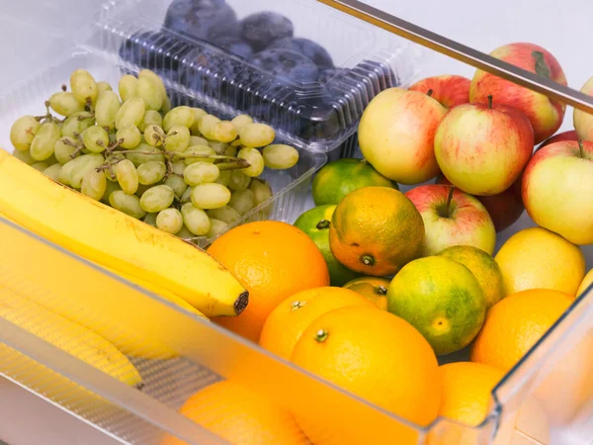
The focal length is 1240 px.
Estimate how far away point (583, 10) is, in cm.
112.8
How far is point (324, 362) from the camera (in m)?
0.617
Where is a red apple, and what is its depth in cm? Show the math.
Pixel: (521, 95)
Endpoints: (490, 54), (561, 124)
Size in pixels = sqrt((561 - 490)**2 + (124 - 54)**2) = 100 px
Real size ~ 6.7 cm
Depth = focal length * real size / size in pixels = 1240 * 6.7 / 100 = 83.1 cm
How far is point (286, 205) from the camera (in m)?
0.887
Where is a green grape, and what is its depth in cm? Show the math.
Pixel: (107, 110)
Endpoints: (105, 127), (110, 91)
Size in pixels = sqrt((110 - 105)**2 + (127 - 91)**2) = 36 px
Real size ~ 2.5 cm
Depth = focal length * real size / size in pixels = 1240 * 2.5 / 36 = 86.1 cm
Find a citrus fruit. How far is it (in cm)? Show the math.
Pixel: (267, 269)
Endpoints: (226, 327), (296, 227)
Size in pixels = sqrt((296 - 226)**2 + (327 - 227)**2) = 122 px
Real size ~ 7.2 cm
Depth = focal length * real size / size in pixels = 1240 * 7.2 / 122 = 73.2 cm
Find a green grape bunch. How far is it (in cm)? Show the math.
Pixel: (152, 154)
Endpoints: (16, 121), (269, 184)
Size in pixels = sqrt((269 - 16)**2 + (184 - 121)**2) = 261 px
Real size ~ 17.7 cm
Depth = focal length * real size / size in pixels = 1240 * 17.7 / 261 = 84.1 cm
